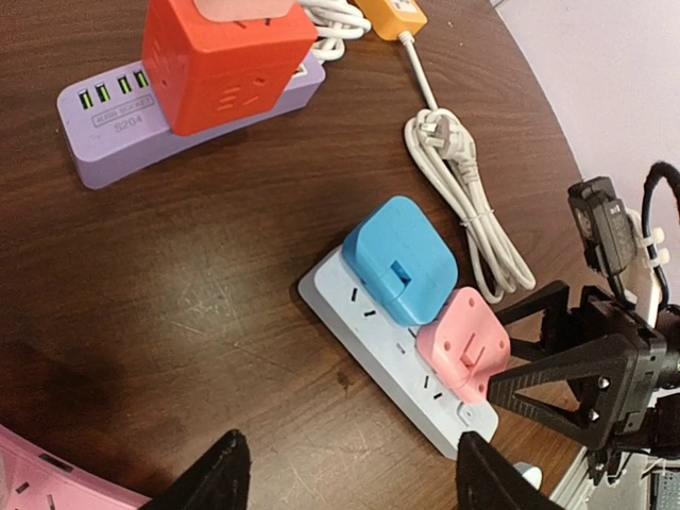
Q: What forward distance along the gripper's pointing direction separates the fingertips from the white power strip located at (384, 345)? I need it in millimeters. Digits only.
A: 94
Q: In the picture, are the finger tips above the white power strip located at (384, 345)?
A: no
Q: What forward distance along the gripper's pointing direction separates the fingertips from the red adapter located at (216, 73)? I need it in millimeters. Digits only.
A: 77
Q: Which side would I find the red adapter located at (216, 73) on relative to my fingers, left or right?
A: left
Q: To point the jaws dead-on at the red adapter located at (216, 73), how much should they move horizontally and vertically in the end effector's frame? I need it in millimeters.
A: 54 left, 106 up
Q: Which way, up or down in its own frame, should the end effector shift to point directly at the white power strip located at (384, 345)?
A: down
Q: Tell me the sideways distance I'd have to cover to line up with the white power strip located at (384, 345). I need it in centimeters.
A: 1.7 right
